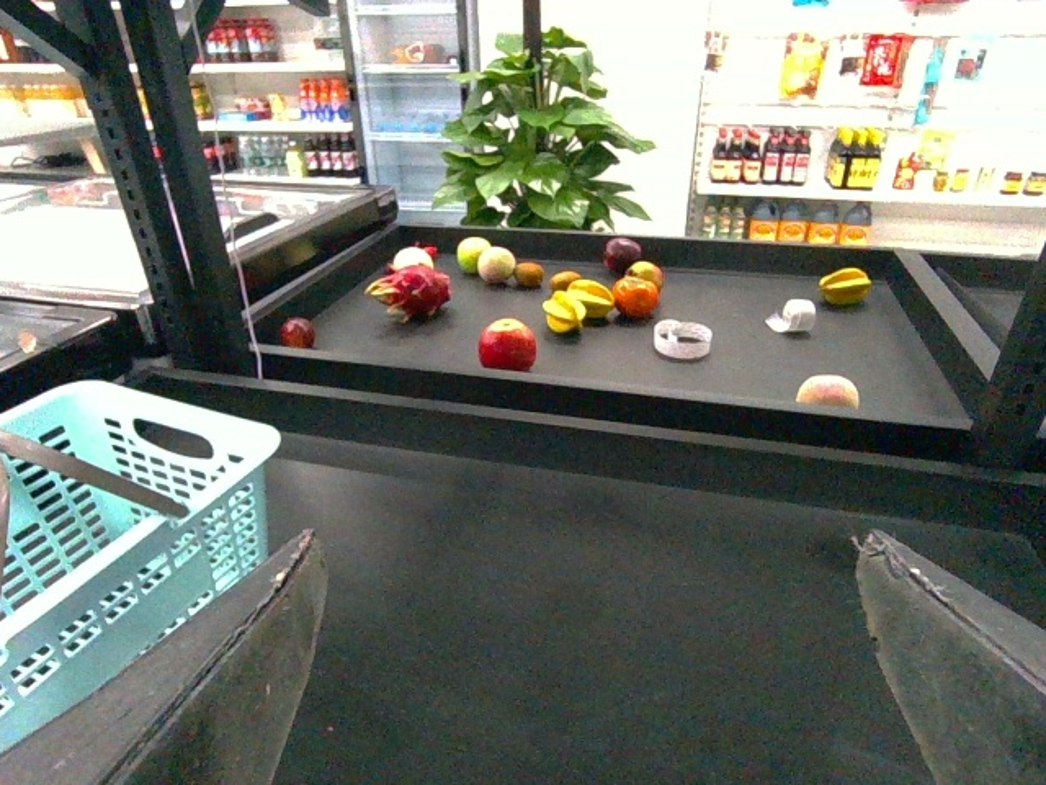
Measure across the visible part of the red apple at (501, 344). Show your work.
Physical size ≈ 9.2 cm
Opposite edges: (478, 344), (536, 344)
Apparent size = 536 - 478 = 58 px
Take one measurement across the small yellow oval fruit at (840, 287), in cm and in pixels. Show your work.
Physical size ≈ 9.6 cm
Opposite edges: (819, 287), (870, 287)
Apparent size = 870 - 819 = 51 px
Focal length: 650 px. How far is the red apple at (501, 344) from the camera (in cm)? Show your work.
Distance from the camera = focal length · physical size / apparent size = 650 · 9.2 / 58 = 103.1 cm
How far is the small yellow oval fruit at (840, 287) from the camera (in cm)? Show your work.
Distance from the camera = focal length · physical size / apparent size = 650 · 9.6 / 51 = 122.4 cm
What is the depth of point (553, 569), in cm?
67.4
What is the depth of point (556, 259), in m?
1.526
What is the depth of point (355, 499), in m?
0.775
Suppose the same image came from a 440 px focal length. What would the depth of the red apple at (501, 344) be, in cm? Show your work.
Distance from the camera = focal length · physical size / apparent size = 440 · 9.2 / 58 = 69.8 cm
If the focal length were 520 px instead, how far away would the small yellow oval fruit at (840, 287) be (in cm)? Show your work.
Distance from the camera = focal length · physical size / apparent size = 520 · 9.6 / 51 = 97.9 cm
